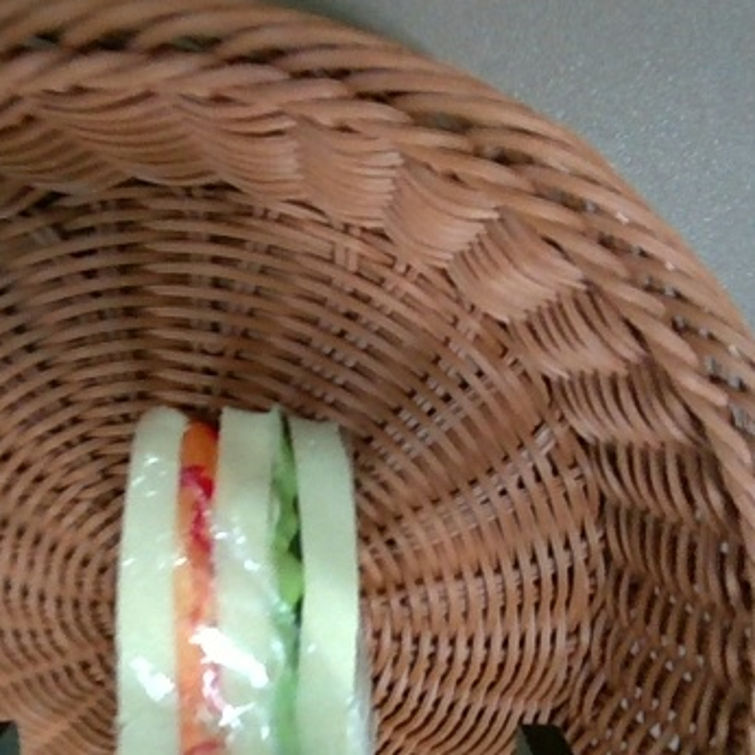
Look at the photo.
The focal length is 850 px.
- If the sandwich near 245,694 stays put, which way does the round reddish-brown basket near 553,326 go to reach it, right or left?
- left
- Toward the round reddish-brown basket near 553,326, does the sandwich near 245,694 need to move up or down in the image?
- up
